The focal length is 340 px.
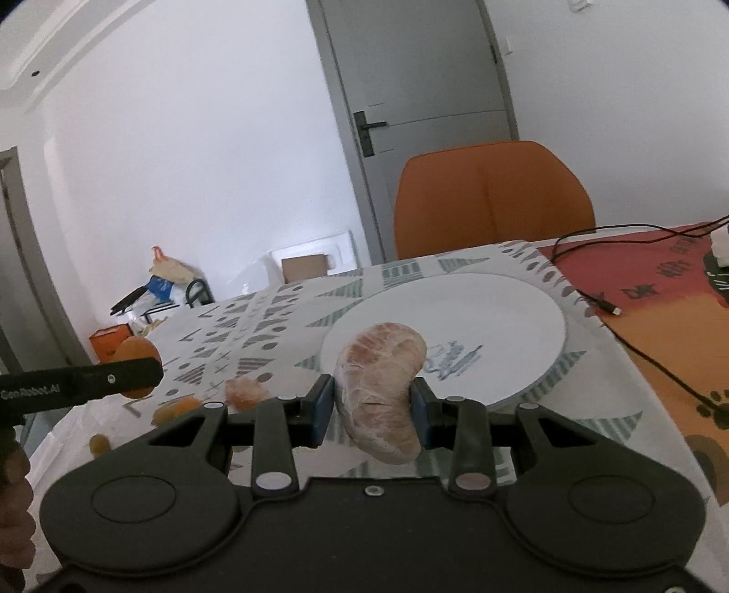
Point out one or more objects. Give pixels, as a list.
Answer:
- black cable (638,351)

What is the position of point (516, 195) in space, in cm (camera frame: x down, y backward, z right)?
(-24.9, -72.6, 33.3)

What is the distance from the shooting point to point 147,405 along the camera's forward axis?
32.1cm

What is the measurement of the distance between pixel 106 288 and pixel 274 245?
4.779ft

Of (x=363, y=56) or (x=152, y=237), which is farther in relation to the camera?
(x=152, y=237)

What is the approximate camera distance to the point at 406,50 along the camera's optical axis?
4.348 feet

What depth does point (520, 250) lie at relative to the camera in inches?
18.39

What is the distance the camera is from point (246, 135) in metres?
1.534

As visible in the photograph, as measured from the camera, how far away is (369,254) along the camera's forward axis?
1.778 m

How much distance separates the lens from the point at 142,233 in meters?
1.764

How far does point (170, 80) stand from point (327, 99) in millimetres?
973

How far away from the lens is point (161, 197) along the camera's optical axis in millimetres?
1671

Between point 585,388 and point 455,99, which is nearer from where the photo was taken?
point 585,388

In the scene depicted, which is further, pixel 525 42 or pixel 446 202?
pixel 525 42

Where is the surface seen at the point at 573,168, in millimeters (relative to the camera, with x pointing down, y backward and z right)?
(-508, -1069, 759)

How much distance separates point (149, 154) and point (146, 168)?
8.9 cm

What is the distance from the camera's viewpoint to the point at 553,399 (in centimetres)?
21.5

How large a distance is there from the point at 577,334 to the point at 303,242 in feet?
5.401
